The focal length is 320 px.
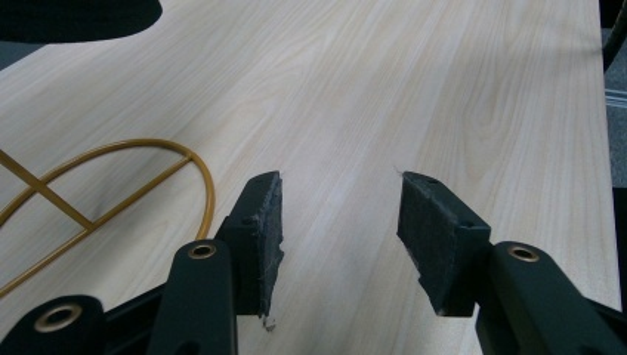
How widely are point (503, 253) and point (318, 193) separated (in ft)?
0.467

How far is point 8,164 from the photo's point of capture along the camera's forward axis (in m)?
0.170

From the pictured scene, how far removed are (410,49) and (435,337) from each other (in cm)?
24.4

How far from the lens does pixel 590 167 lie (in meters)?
0.190

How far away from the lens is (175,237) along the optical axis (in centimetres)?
19.8

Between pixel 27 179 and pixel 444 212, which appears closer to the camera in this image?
pixel 444 212

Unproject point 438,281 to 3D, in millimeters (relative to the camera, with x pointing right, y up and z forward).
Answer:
(32, -26, 81)

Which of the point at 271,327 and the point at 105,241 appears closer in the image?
the point at 271,327

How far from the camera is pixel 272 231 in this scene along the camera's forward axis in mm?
91

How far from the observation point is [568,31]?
279 mm

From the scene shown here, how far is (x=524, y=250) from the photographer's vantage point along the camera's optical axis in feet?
0.227

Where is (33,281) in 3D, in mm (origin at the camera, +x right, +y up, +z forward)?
(-169, -63, 192)

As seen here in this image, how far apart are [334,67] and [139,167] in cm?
18.4

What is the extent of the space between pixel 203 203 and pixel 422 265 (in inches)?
6.29

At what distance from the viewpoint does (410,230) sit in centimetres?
10.5

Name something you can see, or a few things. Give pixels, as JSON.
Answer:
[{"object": "ring", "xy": [207, 184]}]

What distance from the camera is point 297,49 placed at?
321mm
